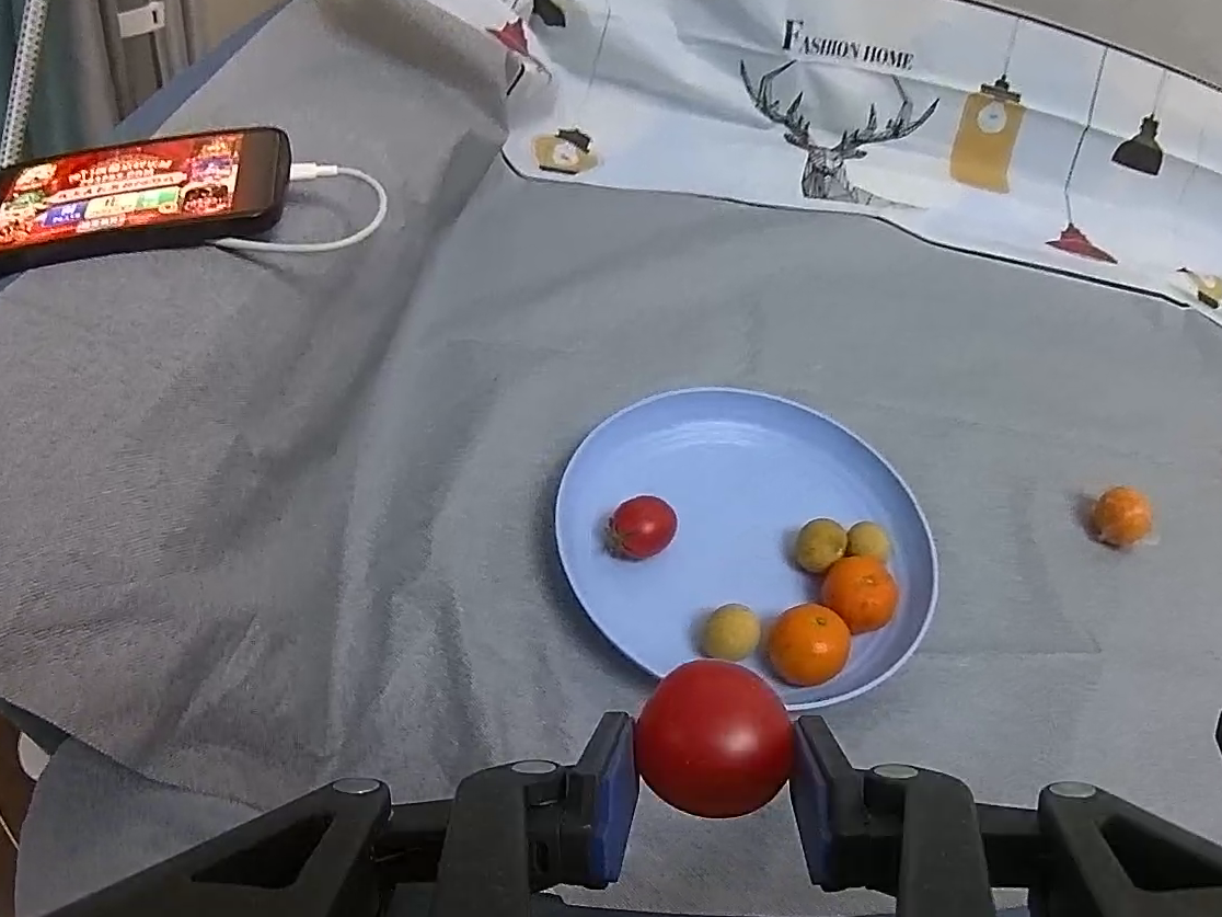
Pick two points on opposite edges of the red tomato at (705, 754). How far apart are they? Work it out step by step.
Actual span ~ 2.8 cm
Opposite edges: (669, 803), (762, 679)
Span in pixels = sqrt((762 - 669)**2 + (803 - 679)**2) = 155 px
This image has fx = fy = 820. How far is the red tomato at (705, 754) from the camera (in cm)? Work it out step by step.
Depth = focal length * actual span / span in pixels = 820 * 2.8 / 155 = 14.8 cm
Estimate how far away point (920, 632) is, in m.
0.387
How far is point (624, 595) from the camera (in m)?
0.389
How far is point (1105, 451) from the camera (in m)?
0.541
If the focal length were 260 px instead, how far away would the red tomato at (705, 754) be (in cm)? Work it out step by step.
Depth = focal length * actual span / span in pixels = 260 * 2.8 / 155 = 4.7 cm
